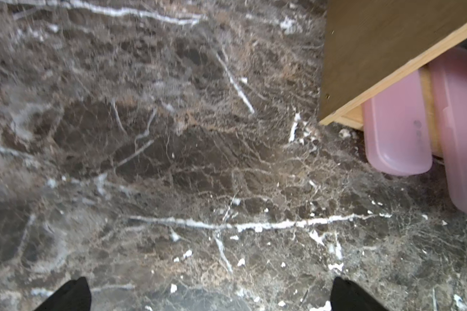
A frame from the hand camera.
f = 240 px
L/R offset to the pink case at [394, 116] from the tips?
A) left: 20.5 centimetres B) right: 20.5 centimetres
B) right: 20.5 centimetres
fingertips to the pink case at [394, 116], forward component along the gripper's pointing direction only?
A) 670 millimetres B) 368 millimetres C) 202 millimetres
C) 202 millimetres
